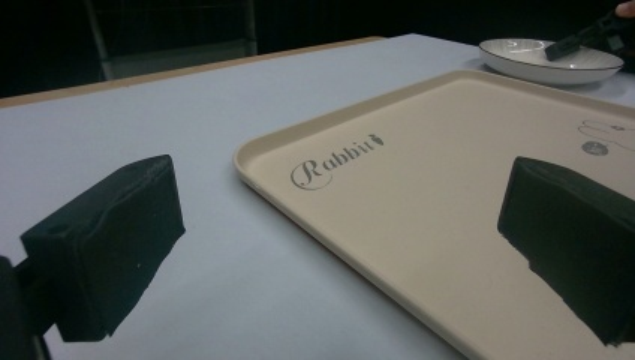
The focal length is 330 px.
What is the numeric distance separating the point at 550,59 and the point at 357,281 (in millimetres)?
553

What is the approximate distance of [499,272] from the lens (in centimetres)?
16.4

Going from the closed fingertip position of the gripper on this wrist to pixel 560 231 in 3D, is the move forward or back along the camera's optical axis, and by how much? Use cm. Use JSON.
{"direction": "back", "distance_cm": 3.7}

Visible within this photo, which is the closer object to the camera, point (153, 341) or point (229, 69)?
point (153, 341)

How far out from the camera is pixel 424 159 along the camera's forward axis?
0.845 feet

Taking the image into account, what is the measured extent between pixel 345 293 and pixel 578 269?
100 millimetres

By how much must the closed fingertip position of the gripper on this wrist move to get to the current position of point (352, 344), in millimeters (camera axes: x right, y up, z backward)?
(10, -71, -24)

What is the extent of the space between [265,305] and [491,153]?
0.732ft

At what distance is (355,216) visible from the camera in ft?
0.647

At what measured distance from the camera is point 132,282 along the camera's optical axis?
6.7cm

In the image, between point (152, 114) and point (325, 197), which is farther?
point (152, 114)

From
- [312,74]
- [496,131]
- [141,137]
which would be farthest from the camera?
[312,74]

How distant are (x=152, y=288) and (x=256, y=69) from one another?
1.188 ft

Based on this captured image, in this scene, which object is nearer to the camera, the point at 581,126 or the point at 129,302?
the point at 129,302

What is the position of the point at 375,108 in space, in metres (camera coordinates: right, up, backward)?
(0.059, 0.073, -0.334)

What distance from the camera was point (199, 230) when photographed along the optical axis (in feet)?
0.604

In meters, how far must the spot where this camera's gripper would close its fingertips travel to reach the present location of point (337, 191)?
0.111

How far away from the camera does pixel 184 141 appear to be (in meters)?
0.268

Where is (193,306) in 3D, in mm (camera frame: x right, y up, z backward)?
(-55, -56, -144)

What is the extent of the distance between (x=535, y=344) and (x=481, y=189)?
0.372 feet

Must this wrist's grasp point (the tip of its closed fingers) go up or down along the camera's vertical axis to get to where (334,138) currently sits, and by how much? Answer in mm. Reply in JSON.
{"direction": "up", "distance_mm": 31}

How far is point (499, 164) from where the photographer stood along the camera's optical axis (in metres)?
0.256

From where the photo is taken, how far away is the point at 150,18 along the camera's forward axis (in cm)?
158.1

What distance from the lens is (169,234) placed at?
80 mm

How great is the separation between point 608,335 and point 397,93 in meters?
0.323

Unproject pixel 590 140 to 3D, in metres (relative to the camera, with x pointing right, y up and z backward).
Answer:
(0.253, 0.037, -0.298)

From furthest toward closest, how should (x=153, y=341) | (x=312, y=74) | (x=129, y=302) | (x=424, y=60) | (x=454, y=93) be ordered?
(x=424, y=60)
(x=312, y=74)
(x=454, y=93)
(x=153, y=341)
(x=129, y=302)
